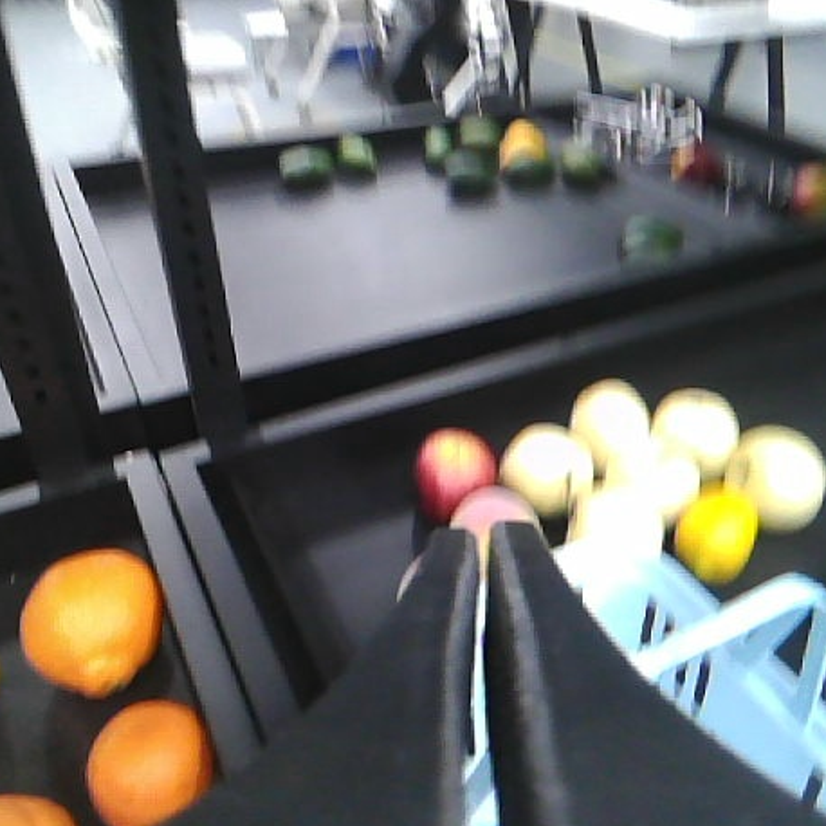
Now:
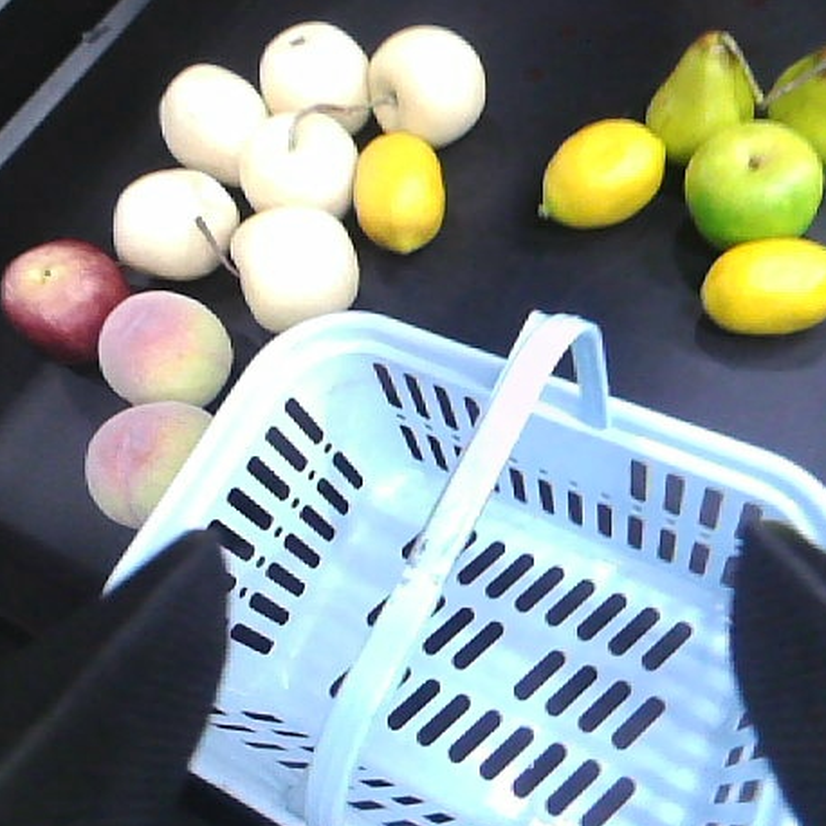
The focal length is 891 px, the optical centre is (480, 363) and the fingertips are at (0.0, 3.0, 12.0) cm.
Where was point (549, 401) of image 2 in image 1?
[765, 679]
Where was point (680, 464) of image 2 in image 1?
out of view
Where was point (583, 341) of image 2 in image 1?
[820, 622]
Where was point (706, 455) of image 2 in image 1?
out of view
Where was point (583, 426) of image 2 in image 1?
[785, 716]
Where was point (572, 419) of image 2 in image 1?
[778, 704]
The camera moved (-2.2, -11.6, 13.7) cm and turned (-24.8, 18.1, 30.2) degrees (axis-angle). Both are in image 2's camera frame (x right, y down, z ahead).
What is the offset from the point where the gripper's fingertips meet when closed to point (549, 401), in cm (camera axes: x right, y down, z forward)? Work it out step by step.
In image 1: (765, 679)
Lens distortion: small
Without the rotation = (765, 679) rotated by (24.8, -18.1, -30.2) degrees = (491, 189)
Shift in y = 189 − 401 = -212 px
Pixels from centre = 189 − 363 = -174 px
Depth = (focal length × move down − pixels from centre × move ahead) ÷ shift = (891 × (-11.6) − (-174) × 13.7) ÷ (-212) = (-10335.6 − (-2383.8)) ÷ (-212) = -7951.8 ÷ (-212) = 37.5 cm
Right of the camera = (x − centre x) × depth ÷ focal length = (549 − 480) × 37.5 ÷ 891 = 2.9 cm
Down from the camera = (y − centre y) × depth ÷ focal length = (401 − 363) × 37.5 ÷ 891 = 1.6 cm
From the fingertips = (right, down, depth) − fingertips = (2.9, 1.6, 37.5) − (0.0, 3.0, 12.0) = (2.9, -1.4, 25.5) cm
Would closing now pinch that exact spot? no
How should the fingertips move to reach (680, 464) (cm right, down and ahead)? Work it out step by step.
In image 1: out of view, so can't triangulate
Estimated depth ≈ 36.6 cm
Right of the camera = (x − centre x) × depth ÷ focal length = (680 − 480) × 36.6 ÷ 891 = 8.2 cm
Down from the camera = (y − centre y) × depth ÷ focal length = (464 − 363) × 36.6 ÷ 891 = 4.1 cm
From the fingertips = (right, down, depth) − fingertips = (8.2, 4.1, 36.6) − (0.0, 3.0, 12.0) = (8.2, 1.1, 24.6) cm
Would closing now pinch that exact spot? no
